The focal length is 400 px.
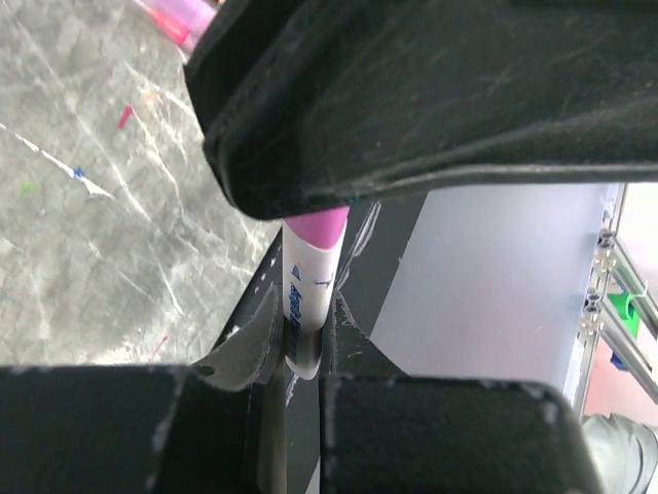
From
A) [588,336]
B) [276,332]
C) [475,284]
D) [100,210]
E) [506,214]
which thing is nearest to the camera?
[276,332]

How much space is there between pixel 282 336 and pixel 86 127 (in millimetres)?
216

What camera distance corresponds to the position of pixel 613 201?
0.717 m

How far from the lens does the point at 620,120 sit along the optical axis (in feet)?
0.181

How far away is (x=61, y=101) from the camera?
0.233 m

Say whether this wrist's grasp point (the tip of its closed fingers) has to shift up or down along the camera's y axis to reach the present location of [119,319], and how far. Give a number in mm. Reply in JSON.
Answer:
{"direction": "down", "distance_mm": 25}

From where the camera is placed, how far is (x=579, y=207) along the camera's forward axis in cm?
63.3

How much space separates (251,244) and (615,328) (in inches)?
25.38

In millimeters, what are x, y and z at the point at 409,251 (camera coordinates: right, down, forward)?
(80, 2, 394)

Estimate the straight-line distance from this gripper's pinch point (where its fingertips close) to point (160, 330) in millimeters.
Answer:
155

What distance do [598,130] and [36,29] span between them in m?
0.288

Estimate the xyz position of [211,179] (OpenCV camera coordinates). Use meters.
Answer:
(-0.082, -0.049, 0.284)

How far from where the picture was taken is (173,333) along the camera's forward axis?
265 mm

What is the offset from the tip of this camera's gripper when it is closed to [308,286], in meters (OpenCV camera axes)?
(0.002, -0.010, -0.061)

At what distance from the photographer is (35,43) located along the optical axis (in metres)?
0.227

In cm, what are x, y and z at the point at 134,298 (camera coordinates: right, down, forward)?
(-12.2, 3.1, 25.2)

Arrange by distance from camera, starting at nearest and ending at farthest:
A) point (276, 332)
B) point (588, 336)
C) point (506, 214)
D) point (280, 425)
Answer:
point (280, 425), point (276, 332), point (506, 214), point (588, 336)

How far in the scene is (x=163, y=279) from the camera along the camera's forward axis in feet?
0.862

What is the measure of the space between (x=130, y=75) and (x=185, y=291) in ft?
0.472

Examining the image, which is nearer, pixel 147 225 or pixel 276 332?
pixel 276 332

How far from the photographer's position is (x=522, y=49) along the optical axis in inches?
1.62

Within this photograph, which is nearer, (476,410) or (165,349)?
(476,410)

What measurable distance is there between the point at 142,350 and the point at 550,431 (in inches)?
10.41

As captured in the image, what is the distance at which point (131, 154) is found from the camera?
0.254 meters

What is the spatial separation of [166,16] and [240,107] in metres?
0.279

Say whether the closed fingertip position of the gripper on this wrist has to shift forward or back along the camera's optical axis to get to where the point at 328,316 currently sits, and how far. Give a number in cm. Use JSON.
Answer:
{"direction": "back", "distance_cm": 4.0}

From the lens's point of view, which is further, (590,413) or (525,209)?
(590,413)
